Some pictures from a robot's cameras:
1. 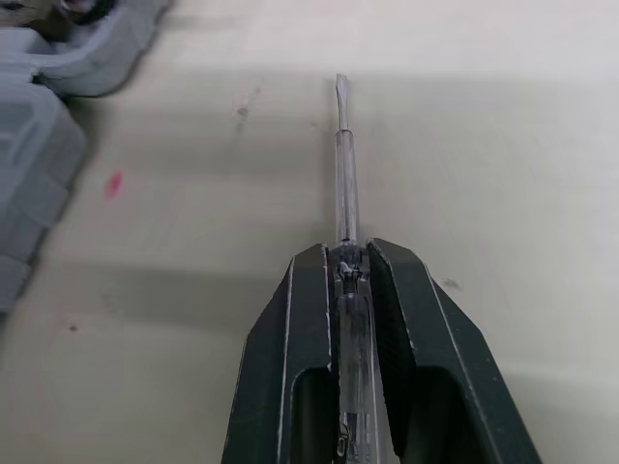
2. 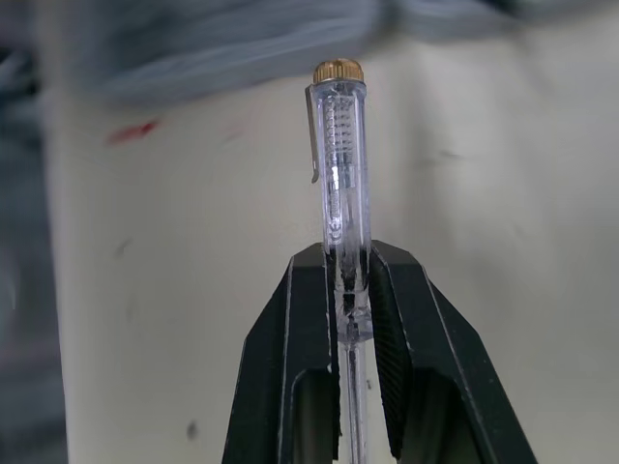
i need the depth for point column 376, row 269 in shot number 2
8.2 centimeters
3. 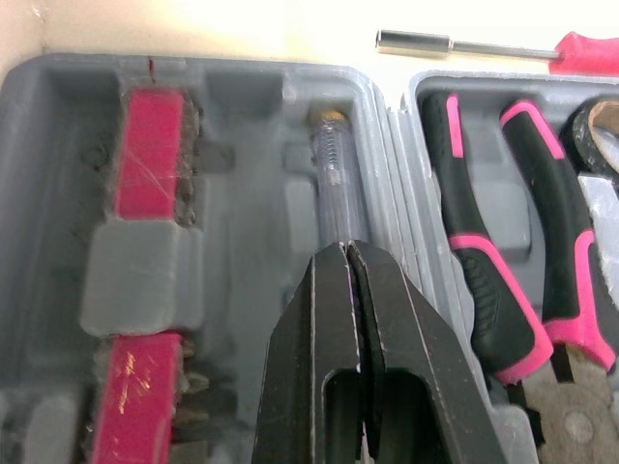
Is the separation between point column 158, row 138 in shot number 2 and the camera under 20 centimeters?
yes
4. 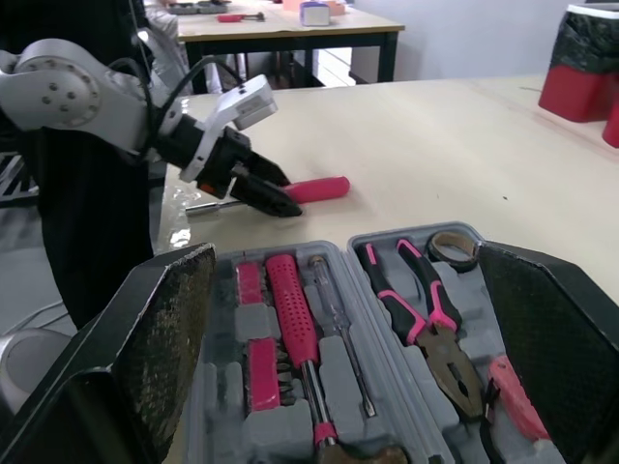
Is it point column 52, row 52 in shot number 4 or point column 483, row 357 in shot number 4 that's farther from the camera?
point column 52, row 52 in shot number 4
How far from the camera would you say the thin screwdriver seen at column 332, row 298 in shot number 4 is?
27.3 centimeters
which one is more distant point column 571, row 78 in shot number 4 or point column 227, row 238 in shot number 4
point column 571, row 78 in shot number 4
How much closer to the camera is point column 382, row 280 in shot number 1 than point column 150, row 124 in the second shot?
7.7 centimeters
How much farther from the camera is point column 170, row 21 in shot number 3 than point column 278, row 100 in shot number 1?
2.3 centimeters
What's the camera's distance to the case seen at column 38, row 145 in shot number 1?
11.3 centimeters
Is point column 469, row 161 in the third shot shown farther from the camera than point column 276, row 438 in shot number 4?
no
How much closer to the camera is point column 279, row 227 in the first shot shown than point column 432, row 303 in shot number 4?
15.2 centimeters
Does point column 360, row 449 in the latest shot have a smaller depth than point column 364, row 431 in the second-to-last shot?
no
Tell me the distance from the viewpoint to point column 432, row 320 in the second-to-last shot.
6.6 centimeters
